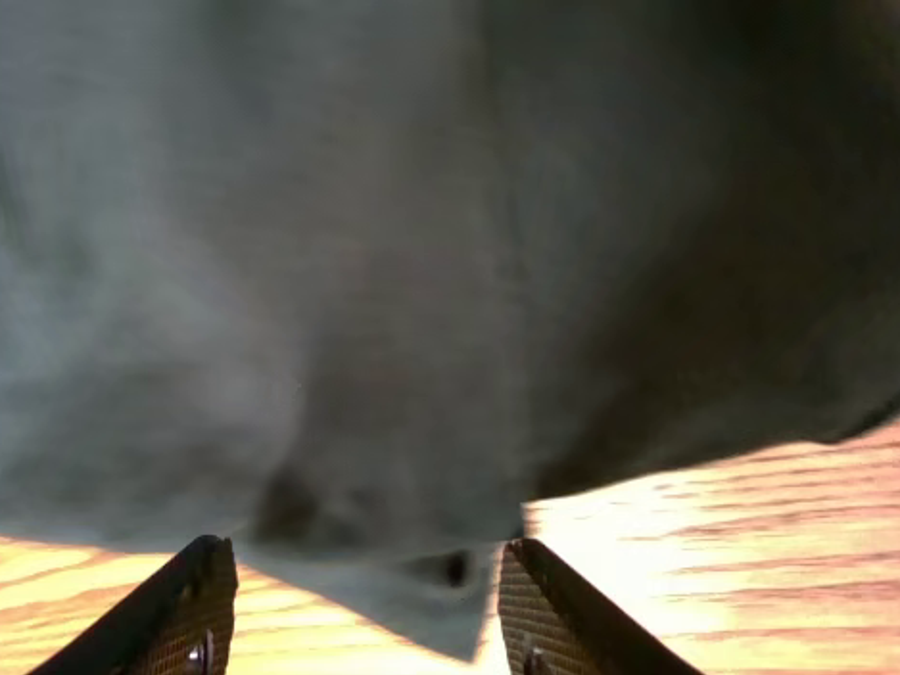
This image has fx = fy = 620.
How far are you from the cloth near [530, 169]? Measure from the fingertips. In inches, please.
2.7 in in a straight line.
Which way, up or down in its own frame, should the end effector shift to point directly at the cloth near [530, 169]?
Move up.
